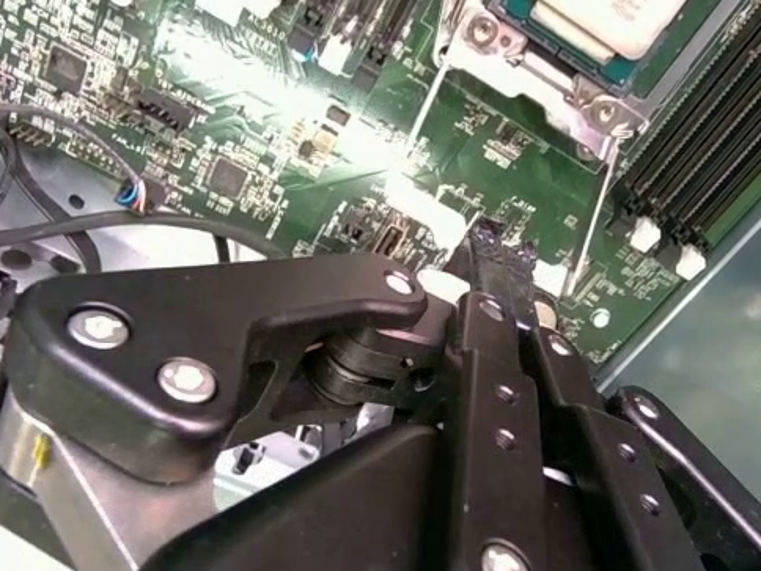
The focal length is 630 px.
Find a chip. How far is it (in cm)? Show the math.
Location: (66, 66)
Endpoints: (47, 63), (84, 75)
Apparent size = sqrt((84 - 47)^2 + (75 - 63)^2) = 39 px
True size: about 1.2 cm
Distance from the camera = focal length * true size / apparent size = 630 * 1.2 / 39 = 19.4 cm
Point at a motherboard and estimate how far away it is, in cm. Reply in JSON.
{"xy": [329, 96], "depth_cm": 20.1}
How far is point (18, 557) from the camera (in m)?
0.20
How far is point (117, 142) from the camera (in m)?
0.21
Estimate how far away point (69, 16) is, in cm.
18.9
